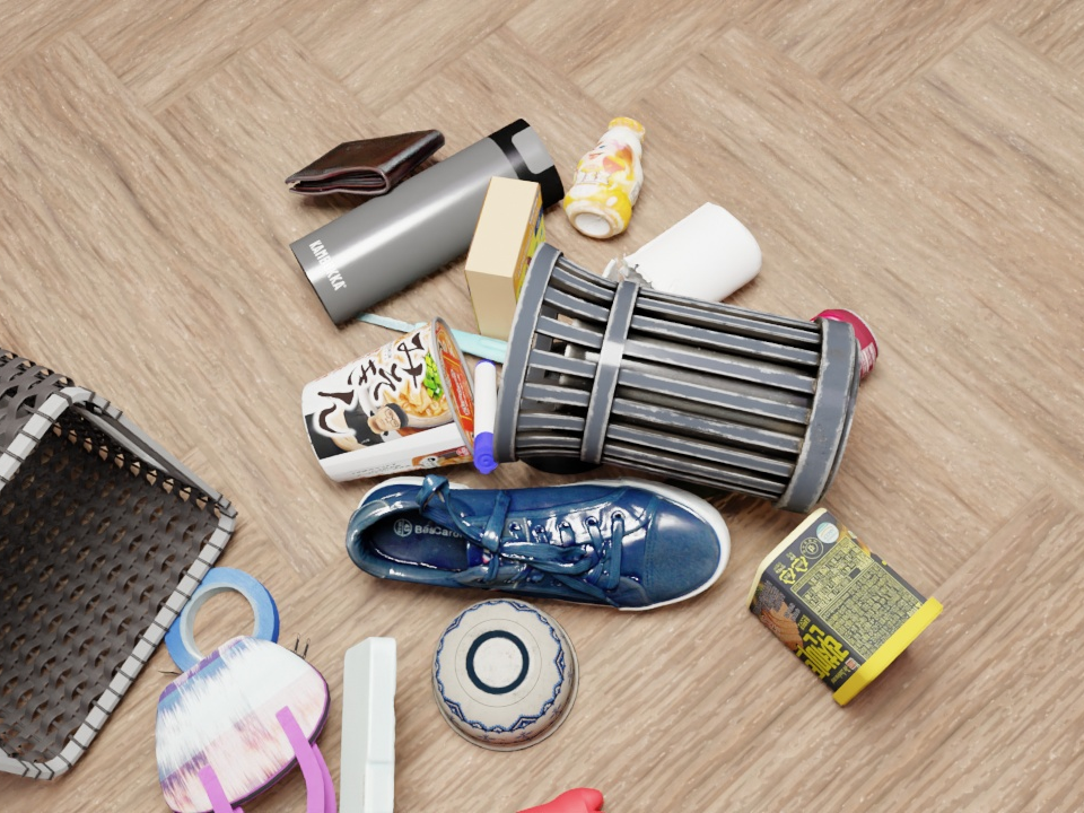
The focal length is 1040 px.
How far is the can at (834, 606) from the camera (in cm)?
73.9
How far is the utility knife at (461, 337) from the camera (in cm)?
91.6
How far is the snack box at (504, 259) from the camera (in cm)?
87.6
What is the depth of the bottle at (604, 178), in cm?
93.7
